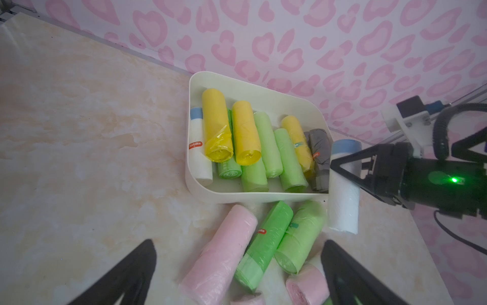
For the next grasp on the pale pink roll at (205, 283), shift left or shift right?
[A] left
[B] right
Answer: A
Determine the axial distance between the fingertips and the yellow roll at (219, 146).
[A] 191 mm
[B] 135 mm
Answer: A
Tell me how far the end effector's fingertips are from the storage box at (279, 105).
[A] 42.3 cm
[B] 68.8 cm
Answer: A
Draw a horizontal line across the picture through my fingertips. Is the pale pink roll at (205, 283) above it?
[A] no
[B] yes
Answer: A
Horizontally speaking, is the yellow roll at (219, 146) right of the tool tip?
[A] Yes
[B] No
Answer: B
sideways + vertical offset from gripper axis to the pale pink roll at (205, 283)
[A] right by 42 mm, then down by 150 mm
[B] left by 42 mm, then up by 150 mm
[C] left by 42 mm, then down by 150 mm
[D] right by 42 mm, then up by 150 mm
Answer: C
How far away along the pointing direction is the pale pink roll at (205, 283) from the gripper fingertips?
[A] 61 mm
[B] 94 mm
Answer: A
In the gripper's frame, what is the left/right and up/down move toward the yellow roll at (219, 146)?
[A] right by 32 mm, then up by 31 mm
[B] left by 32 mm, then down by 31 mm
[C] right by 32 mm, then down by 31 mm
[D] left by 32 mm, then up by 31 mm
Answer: B
